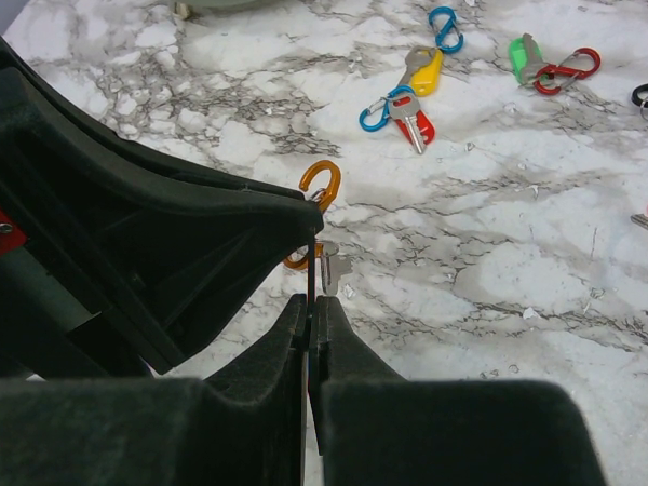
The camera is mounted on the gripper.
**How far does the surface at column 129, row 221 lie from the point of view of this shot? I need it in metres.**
About 0.116 m.

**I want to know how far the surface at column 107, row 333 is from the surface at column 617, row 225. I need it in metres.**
About 0.299 m, straight-line.

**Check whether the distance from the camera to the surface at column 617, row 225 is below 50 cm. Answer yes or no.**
Yes.

